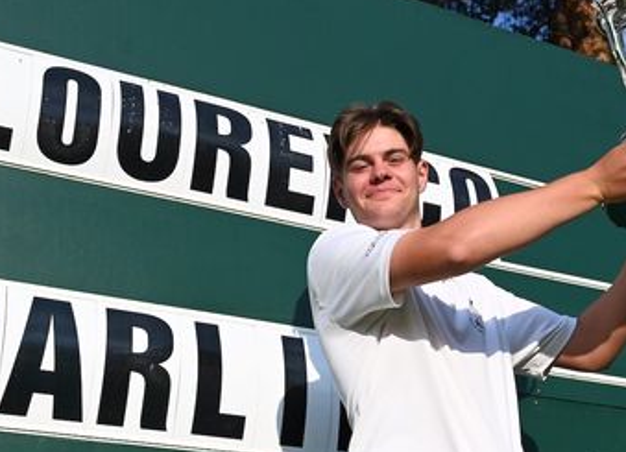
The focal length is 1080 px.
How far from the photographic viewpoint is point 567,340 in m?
2.51

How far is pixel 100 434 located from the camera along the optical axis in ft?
8.58

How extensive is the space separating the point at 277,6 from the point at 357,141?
1250 mm

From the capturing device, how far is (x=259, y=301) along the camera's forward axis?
3.00 m

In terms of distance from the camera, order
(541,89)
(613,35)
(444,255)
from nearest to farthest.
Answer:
(444,255) → (613,35) → (541,89)

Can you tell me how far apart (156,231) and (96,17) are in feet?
2.14

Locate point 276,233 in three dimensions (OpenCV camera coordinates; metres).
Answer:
(-0.11, 0.02, 3.11)

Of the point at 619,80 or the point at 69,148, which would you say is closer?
the point at 69,148

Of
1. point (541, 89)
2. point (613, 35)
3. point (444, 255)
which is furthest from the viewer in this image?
point (541, 89)

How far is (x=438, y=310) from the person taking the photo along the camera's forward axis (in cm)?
222

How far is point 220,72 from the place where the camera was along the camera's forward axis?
10.6 feet

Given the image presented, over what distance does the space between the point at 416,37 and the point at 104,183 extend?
1325 millimetres

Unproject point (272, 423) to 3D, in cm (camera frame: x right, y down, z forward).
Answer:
(-11, 52, 284)

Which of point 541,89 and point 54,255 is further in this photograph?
point 541,89

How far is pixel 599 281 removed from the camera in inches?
147

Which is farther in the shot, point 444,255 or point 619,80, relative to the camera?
point 619,80

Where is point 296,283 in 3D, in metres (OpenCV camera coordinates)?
(-0.05, 0.16, 3.09)

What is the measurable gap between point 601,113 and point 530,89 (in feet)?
1.08

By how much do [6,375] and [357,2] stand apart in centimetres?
176

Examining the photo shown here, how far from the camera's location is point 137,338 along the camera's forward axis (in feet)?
8.92

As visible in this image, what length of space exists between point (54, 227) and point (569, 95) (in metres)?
2.07

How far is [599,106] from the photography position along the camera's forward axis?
403 centimetres

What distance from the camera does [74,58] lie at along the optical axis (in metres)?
2.97
